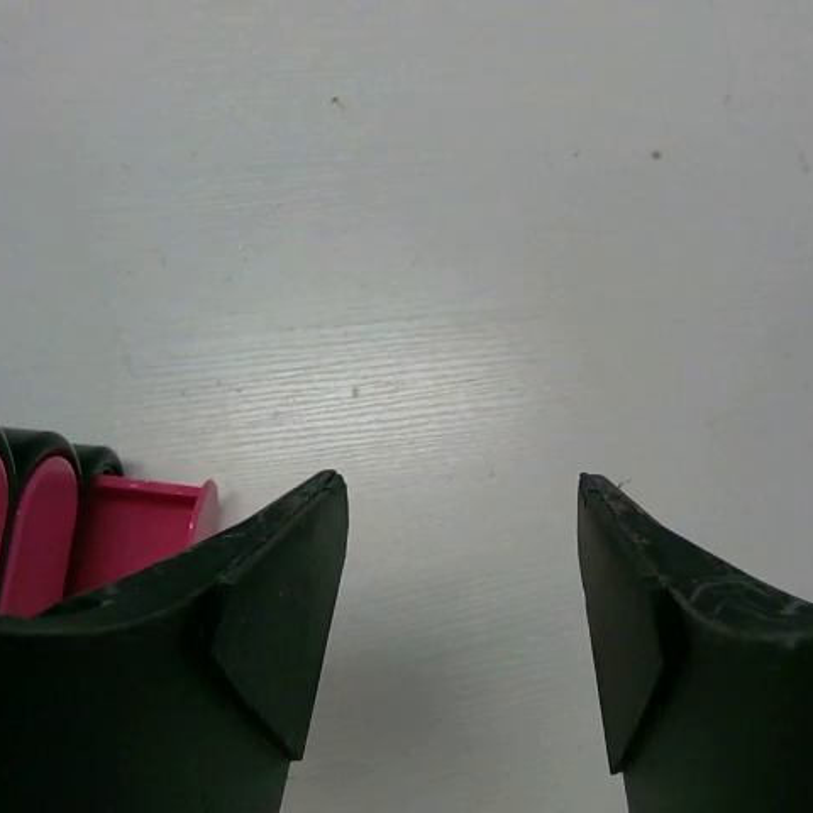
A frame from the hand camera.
The gripper's remaining advance to be level with the pink drawer fronts seen at x=31, y=527 is 3.4cm.
The lateral offset of the pink drawer fronts seen at x=31, y=527 from the gripper fingertips is 15.5cm to the left.
